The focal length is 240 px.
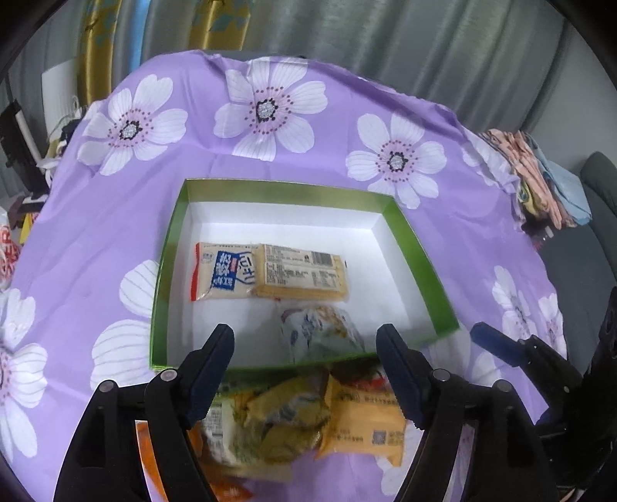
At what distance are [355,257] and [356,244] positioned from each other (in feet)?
0.080

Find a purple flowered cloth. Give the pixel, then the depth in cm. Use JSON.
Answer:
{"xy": [116, 239], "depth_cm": 22.6}

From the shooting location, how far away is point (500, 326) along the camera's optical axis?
30.9 centimetres

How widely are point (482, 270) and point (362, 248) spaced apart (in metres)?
0.277

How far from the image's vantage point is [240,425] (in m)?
0.141

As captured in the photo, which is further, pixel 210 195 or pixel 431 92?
pixel 431 92

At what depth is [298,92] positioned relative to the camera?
372 mm

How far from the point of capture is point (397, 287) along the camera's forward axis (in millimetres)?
298

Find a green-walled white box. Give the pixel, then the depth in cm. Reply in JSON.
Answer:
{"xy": [409, 247], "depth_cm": 27.5}

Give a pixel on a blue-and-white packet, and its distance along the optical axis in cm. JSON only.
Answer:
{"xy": [220, 276], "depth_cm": 23.2}

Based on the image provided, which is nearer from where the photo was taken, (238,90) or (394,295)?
(394,295)

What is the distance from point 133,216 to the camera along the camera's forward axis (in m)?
0.252

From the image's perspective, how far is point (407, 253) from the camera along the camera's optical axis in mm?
280

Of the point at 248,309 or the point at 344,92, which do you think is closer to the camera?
the point at 248,309

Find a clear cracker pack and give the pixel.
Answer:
(301, 276)

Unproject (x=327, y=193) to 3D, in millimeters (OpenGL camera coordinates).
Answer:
(26, 87, -284)

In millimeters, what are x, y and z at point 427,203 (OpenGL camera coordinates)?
(262, 130, -453)

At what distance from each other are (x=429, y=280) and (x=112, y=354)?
13.49 inches

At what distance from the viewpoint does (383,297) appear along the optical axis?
28.7 cm

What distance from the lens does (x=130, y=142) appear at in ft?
1.084

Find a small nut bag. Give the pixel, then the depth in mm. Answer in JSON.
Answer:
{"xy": [320, 332], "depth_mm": 186}

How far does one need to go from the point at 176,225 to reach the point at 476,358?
414 mm
